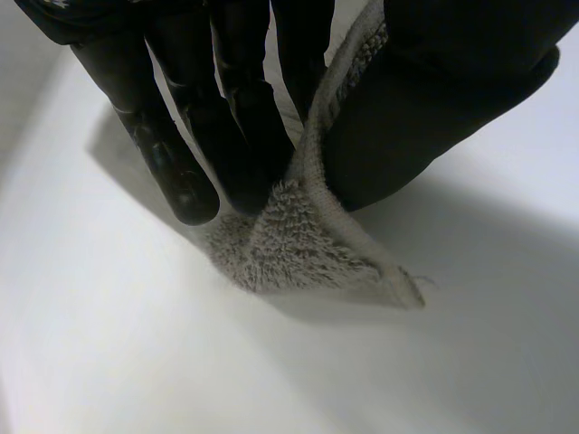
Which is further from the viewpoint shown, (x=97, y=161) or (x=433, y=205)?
(x=97, y=161)

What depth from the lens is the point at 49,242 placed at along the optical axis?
1.352 feet

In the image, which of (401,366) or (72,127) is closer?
(401,366)

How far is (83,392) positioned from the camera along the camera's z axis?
0.966 feet

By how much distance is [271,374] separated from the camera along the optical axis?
0.224 meters

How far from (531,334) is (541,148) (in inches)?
3.97

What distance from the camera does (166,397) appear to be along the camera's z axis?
251 millimetres

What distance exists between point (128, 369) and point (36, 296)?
203 millimetres

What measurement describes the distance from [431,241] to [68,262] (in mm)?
357

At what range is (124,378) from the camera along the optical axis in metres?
0.273

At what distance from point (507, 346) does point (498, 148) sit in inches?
4.32

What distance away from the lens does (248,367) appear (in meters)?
0.231

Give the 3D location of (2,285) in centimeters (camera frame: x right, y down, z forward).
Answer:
(-38.3, 8.7, 46.8)

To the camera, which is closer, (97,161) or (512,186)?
(512,186)

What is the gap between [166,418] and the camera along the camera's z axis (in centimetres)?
24.6

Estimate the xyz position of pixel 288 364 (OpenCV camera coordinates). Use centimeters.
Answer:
(-0.1, 9.1, 22.1)

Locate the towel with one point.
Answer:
[308, 245]

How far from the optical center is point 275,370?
22.4cm
